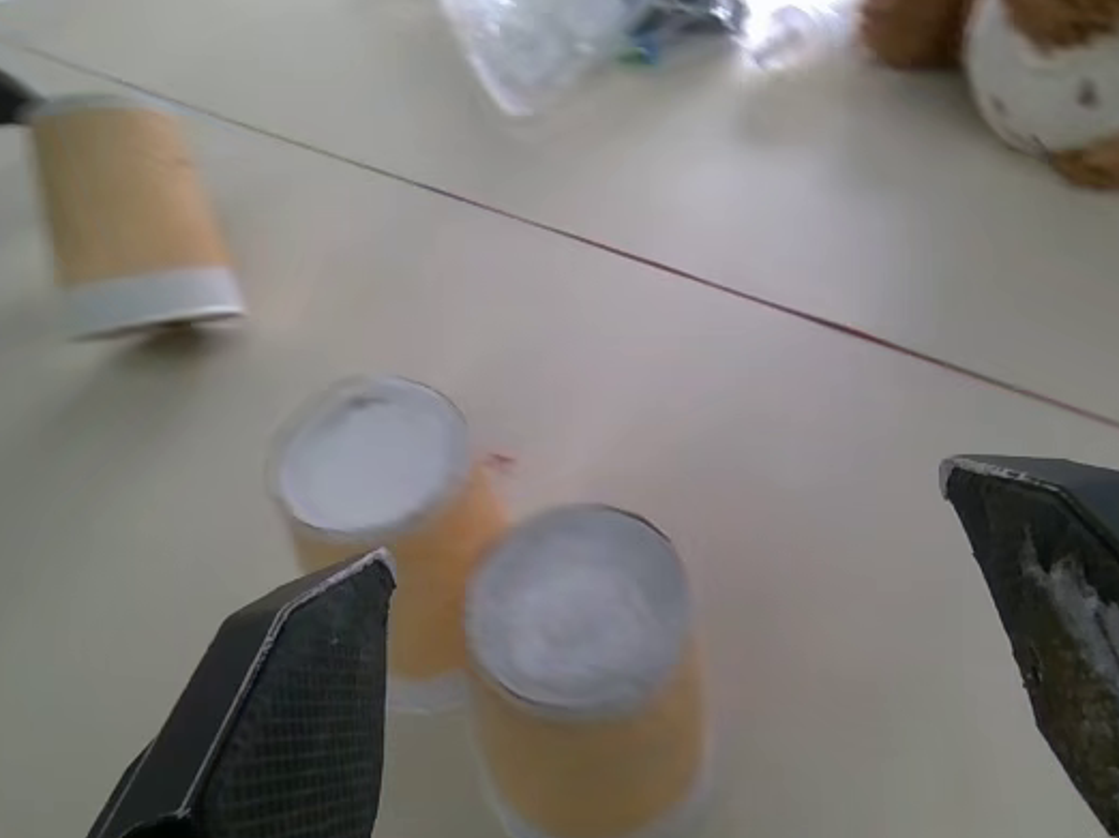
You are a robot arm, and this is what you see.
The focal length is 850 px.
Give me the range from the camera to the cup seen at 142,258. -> 32.1 cm.
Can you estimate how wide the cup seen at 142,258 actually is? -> 5.6 cm.
